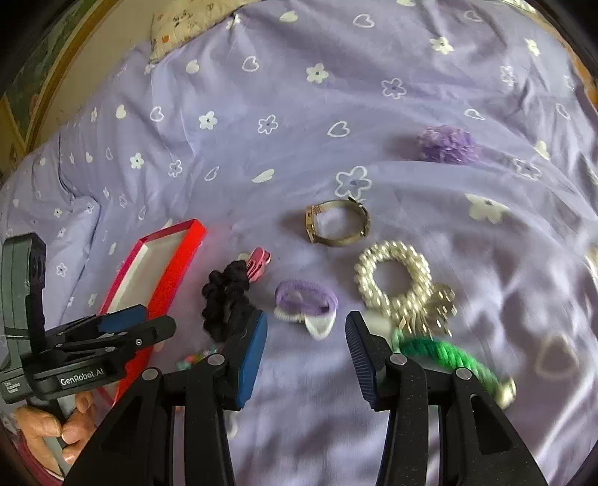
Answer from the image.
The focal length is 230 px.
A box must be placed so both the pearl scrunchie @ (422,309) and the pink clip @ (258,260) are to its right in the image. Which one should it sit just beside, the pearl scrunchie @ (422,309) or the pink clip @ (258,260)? the pink clip
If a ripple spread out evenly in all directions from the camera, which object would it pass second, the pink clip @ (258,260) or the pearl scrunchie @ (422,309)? the pink clip
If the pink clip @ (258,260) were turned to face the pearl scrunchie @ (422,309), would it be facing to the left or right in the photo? right
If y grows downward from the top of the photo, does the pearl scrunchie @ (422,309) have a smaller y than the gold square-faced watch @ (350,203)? no
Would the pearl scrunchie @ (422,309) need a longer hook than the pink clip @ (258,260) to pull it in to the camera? no
